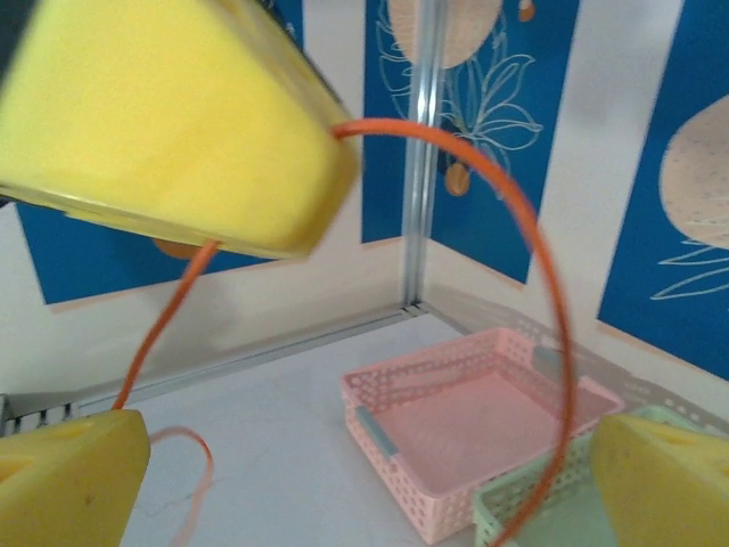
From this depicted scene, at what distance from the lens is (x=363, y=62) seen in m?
0.747

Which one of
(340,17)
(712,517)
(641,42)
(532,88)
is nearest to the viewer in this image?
(712,517)

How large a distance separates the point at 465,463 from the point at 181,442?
0.358 metres

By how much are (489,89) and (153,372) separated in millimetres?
719

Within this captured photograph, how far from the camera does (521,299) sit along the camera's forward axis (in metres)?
0.740

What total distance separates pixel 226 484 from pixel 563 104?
0.649 meters

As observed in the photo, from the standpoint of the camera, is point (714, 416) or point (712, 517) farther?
point (714, 416)

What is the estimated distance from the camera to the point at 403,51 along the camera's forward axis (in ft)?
2.549

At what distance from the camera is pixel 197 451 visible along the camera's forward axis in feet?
1.824

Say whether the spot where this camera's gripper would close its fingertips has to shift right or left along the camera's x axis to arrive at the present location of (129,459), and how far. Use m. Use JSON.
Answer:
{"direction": "left", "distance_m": 0.048}

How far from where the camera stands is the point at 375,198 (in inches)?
33.75

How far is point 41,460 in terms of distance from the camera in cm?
7.0

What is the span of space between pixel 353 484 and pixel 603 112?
21.73 inches

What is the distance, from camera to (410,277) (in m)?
0.957

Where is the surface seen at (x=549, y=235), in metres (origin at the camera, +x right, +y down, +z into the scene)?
(0.281, -0.057, 0.668)

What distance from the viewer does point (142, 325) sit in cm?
71.1

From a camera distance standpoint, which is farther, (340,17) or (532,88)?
(340,17)

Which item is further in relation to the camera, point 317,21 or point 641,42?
point 317,21

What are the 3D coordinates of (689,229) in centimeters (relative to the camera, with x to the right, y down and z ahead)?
(37.4, -5.0, 50.6)

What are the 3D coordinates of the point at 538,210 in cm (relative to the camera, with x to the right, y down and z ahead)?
(26.7, -9.6, 67.8)

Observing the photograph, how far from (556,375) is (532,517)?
0.652 ft

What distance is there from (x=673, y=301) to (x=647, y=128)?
20.9 cm

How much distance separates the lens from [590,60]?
56.5 centimetres

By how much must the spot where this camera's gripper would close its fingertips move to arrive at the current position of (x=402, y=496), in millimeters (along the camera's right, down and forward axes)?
(42, 204, 381)

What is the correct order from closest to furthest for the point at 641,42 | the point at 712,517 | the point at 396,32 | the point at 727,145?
the point at 712,517 < the point at 727,145 < the point at 641,42 < the point at 396,32

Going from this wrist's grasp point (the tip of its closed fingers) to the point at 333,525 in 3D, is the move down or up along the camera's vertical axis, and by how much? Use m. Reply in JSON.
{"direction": "down", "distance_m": 0.232}

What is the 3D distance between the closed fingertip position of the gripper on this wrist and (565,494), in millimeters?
506
